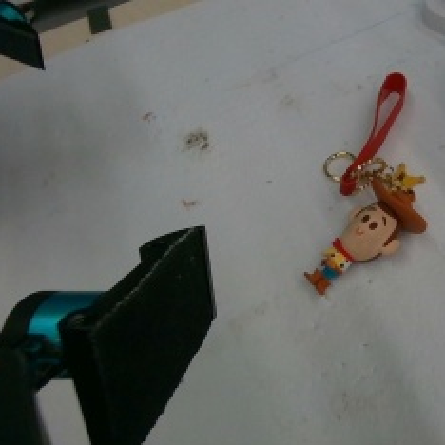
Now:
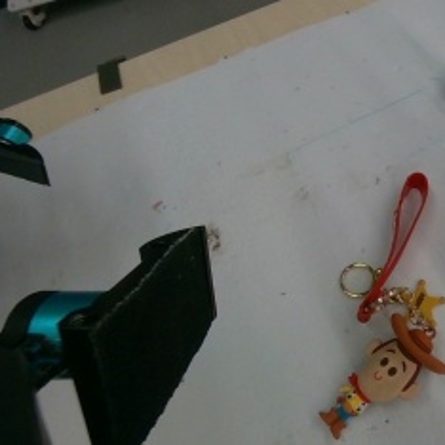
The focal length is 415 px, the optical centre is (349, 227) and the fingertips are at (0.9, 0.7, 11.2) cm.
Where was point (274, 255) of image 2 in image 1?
[261, 151]
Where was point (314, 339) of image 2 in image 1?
[299, 216]
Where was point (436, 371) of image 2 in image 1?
[416, 230]
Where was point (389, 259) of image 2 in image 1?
[369, 139]
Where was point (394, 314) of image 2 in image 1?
[375, 178]
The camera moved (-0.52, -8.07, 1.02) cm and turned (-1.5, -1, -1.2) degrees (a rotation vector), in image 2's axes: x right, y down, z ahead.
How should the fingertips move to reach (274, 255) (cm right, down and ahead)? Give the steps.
In image 1: (261, 151)
Lens distortion: small
With the camera's turn undone = (261, 151) rotated by (1.5, 1, 1.2) degrees = (270, 138)
Shift in y = 138 - 255 = -117 px
Pixels from centre = 138 - 227 = -89 px
Depth = (focal length * move down - pixels from centre * move ahead) / shift = (415 * (-8.07) - (-89) * 1.02) / (-117) = (-3349.05 - (-90.78)) / (-117) = -3258.27 / (-117) = 27.8 cm
Right of the camera = (x - centre x) * depth / focal length = (274 - 349) * 27.8 / 415 = -5.0 cm
Down from the camera = (y - centre y) * depth / focal length = (255 - 227) * 27.8 / 415 = 1.9 cm
From the fingertips = (right, down, depth) - fingertips = (-5.0, 1.9, 27.8) - (0.9, 0.7, 11.2) = (-5.9, 1.2, 16.6) cm
Would the fingertips close on that exact spot? no
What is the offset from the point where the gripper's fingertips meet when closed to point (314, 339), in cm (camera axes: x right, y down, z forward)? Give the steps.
In image 1: (299, 216)
Lens distortion: small
With the camera's turn undone = (299, 216) rotated by (1.5, 1, 1.2) degrees = (307, 204)
Shift in y = 204 - 339 = -135 px
Pixels from centre = 204 - 227 = -23 px
Depth = (focal length * move down - pixels from centre * move ahead) / shift = (415 * (-8.07) - (-23) * 1.02) / (-135) = (-3349.05 - (-23.46)) / (-135) = -3325.59 / (-135) = 24.6 cm
Right of the camera = (x - centre x) * depth / focal length = (314 - 349) * 24.6 / 415 = -2.1 cm
Down from the camera = (y - centre y) * depth / focal length = (339 - 227) * 24.6 / 415 = 6.6 cm
From the fingertips = (right, down, depth) - fingertips = (-2.1, 6.6, 24.6) - (0.9, 0.7, 11.2) = (-3.0, 5.9, 13.4) cm
Would the fingertips close on that exact spot? no
